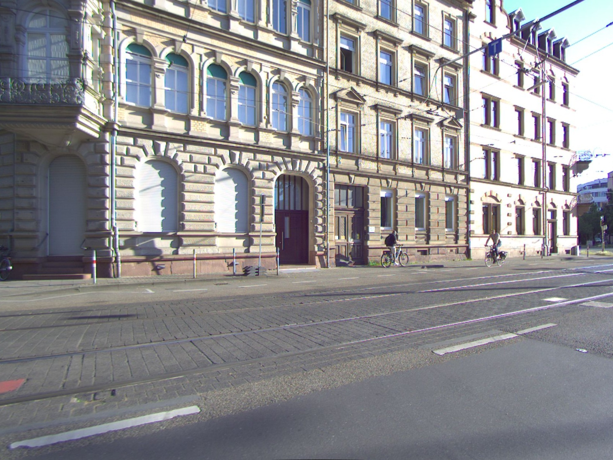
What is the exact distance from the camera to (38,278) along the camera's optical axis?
39.1 ft

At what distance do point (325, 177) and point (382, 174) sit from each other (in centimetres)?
385

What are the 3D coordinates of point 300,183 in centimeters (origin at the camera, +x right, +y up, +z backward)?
(-27, 219, -1839)

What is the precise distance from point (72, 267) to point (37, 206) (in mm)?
2318

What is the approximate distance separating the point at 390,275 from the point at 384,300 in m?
5.61

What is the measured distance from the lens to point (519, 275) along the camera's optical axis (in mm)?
13593

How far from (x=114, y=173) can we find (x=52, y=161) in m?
2.14

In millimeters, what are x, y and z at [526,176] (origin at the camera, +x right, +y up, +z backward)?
(16556, 3819, -27741)

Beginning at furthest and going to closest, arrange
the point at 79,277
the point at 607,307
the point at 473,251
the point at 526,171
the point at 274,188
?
1. the point at 526,171
2. the point at 473,251
3. the point at 274,188
4. the point at 79,277
5. the point at 607,307

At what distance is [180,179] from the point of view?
47.0ft

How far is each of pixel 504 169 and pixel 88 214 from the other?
25.0m

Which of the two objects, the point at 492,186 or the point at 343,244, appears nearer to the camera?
the point at 343,244

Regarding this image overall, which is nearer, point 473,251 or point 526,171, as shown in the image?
point 473,251

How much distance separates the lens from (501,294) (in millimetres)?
9310

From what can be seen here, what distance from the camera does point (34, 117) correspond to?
37.9 feet

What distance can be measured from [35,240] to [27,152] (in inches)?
109

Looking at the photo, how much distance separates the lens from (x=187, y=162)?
14420 mm

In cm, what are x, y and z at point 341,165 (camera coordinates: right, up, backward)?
(172, 303, -1834)

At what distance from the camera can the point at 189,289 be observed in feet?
34.4

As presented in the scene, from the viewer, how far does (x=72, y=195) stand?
13.3 meters

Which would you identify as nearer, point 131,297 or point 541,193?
point 131,297

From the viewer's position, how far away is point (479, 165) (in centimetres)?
2431

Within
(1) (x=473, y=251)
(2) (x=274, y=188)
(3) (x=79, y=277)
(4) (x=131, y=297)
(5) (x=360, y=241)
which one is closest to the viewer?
(4) (x=131, y=297)
